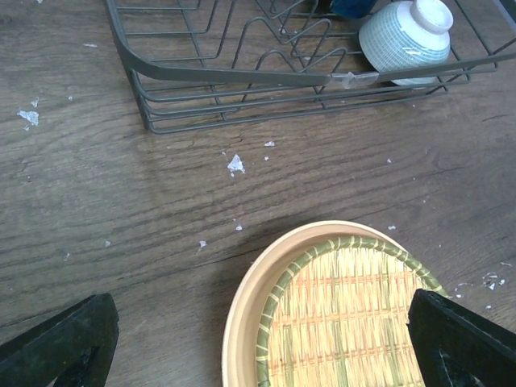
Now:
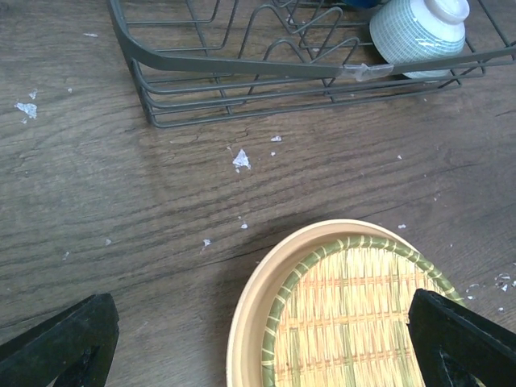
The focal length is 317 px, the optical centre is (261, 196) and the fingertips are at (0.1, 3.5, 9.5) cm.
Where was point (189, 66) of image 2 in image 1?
[185, 76]
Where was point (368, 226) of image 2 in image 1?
[358, 227]
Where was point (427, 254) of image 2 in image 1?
[416, 254]
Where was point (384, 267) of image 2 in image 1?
[374, 266]
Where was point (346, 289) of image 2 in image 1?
[337, 287]
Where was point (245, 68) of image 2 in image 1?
[238, 77]
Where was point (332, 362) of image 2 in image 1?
[324, 358]
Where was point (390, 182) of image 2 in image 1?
[380, 185]
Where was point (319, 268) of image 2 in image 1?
[311, 268]
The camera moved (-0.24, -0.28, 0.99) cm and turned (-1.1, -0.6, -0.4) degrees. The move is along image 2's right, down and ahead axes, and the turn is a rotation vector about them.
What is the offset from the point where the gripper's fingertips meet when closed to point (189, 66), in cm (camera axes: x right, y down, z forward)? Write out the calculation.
Same point in image 1: (185, 76)
Lens distortion: small
With the camera's turn undone = (185, 76) rotated by (1.1, 0.6, 0.4) degrees = (189, 69)
Shift in y = 69 - 66 = 3 px, too small to triangulate
Depth by eye: about 15.8 cm
Right of the camera = (x - centre x) * depth / focal length = (189 - 261) * 15.8 / 317 = -3.6 cm
Down from the camera = (y - centre y) * depth / focal length = (66 - 196) * 15.8 / 317 = -6.5 cm
Offset = (right, down, depth) - fingertips = (-3.6, -6.5, 15.8) - (0.1, 3.5, 9.5) = (-3.7, -10.0, 6.3) cm
Between the fingers? no
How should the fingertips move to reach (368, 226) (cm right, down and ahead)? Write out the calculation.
Same point in image 1: (358, 227)
Lens distortion: small
With the camera's turn undone = (358, 227) rotated by (1.1, 0.6, 0.4) degrees = (361, 222)
Shift in x = 361 - 368 = -7 px, too small to triangulate
Depth by eye: about 25.6 cm
Right of the camera = (x - centre x) * depth / focal length = (368 - 261) * 25.6 / 317 = 8.6 cm
Down from the camera = (y - centre y) * depth / focal length = (226 - 196) * 25.6 / 317 = 2.4 cm
Offset = (right, down, depth) - fingertips = (8.6, 2.4, 25.6) - (0.1, 3.5, 9.5) = (8.5, -1.1, 16.1) cm
Between the fingers? no
